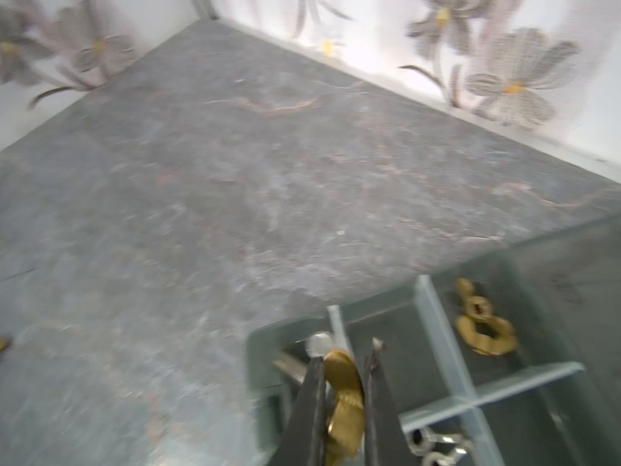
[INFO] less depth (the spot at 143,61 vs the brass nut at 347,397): brass nut at 347,397
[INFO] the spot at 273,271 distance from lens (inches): 10.5
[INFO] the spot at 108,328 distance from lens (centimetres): 27.8
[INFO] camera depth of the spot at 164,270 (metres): 0.294
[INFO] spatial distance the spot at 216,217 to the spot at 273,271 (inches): 3.9
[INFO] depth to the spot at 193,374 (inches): 9.4
